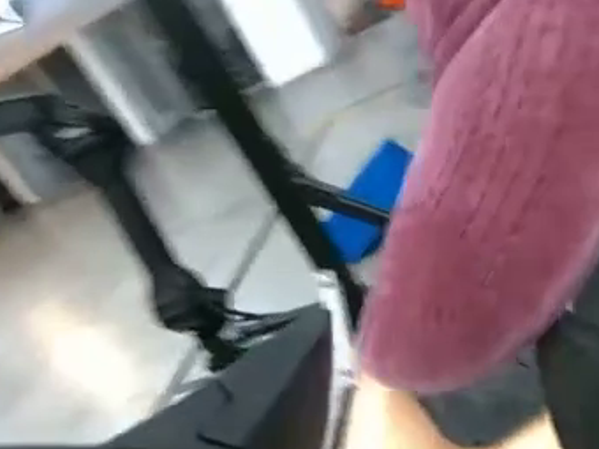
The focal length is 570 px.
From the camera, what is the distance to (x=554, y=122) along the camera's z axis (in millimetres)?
85

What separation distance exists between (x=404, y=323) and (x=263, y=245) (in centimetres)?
341.0

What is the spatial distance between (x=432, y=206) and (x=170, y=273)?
32.39 inches

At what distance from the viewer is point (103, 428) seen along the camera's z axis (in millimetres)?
2715

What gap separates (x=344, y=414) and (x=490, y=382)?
0.618ft

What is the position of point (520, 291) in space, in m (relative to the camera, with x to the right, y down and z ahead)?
(0.038, 0.012, 0.093)

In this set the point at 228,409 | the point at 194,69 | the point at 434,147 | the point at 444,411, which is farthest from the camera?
the point at 194,69

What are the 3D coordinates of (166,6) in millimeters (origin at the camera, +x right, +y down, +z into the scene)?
(-141, -238, 644)

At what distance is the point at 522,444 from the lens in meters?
0.499

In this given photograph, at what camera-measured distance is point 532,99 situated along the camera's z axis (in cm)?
8.6

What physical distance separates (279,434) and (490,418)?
52.8cm

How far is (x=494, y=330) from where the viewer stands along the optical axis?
0.097m

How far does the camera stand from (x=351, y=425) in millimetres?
649

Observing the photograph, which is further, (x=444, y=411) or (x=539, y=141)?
(x=444, y=411)

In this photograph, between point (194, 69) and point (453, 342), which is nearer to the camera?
point (453, 342)

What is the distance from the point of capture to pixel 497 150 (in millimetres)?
90

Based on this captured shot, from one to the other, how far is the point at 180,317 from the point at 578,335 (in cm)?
83.3

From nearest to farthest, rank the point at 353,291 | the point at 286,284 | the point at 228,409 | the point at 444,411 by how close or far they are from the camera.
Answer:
the point at 228,409
the point at 444,411
the point at 353,291
the point at 286,284

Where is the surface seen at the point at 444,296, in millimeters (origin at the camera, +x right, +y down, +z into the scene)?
(26, 13, 99)

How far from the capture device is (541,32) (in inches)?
3.28

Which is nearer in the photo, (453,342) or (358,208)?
(453,342)

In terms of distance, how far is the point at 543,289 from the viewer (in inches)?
3.62
